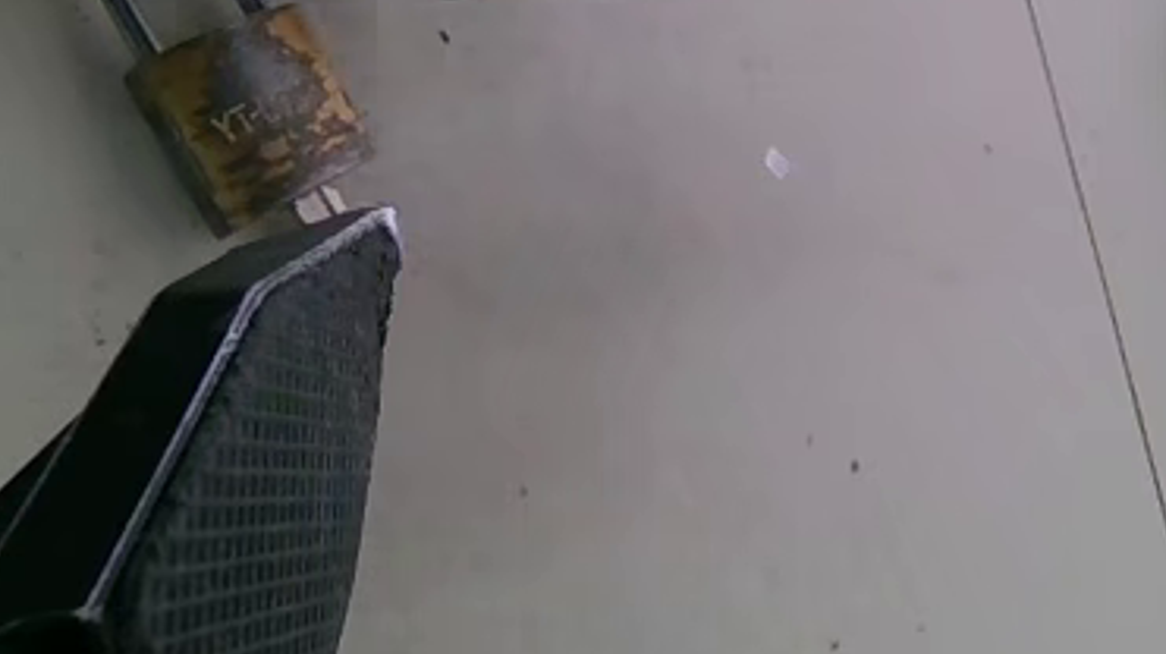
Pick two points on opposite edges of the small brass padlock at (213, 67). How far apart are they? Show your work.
True size ≈ 2.5 cm
Edge pixels: (139, 108), (305, 19)
Apparent size = √((305 − 139)² + (108 − 19)²) = 188 px
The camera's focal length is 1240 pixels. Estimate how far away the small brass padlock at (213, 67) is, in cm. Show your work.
Distance = focal length × true size ÷ apparent size = 1240 × 2.5 ÷ 188 = 16.5 cm
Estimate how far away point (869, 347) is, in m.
0.24
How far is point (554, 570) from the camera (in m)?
0.18
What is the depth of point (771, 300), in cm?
22.6
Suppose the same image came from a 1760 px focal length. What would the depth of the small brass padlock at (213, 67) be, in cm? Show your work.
Distance = focal length × true size ÷ apparent size = 1760 × 2.5 ÷ 188 = 23.4 cm
